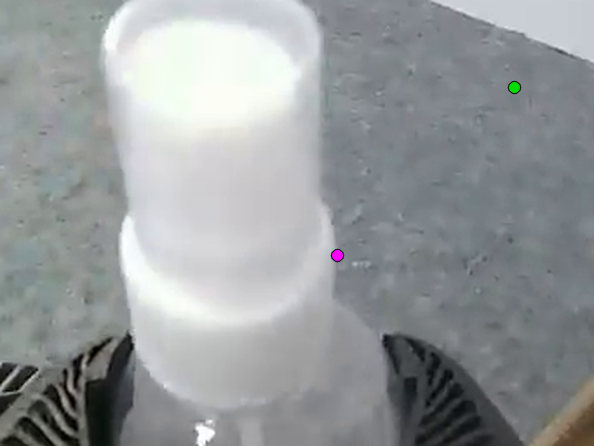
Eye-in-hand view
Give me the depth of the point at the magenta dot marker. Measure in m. It's 0.409 m away.
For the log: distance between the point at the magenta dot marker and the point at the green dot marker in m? Best guess: 0.177 m.
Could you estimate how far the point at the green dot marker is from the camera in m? Around 0.495 m.
